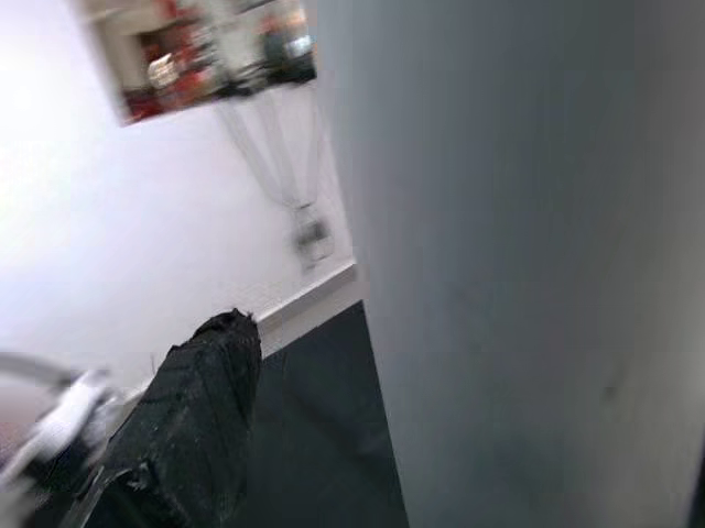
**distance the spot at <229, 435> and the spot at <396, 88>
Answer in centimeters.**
6.2 centimeters

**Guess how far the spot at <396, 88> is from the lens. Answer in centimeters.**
6.5 centimeters

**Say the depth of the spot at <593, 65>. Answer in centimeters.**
5.5 centimeters

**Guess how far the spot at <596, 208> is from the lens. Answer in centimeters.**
6.1 centimeters

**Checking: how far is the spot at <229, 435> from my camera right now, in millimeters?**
76 millimeters

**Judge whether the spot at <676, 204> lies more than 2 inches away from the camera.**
Yep

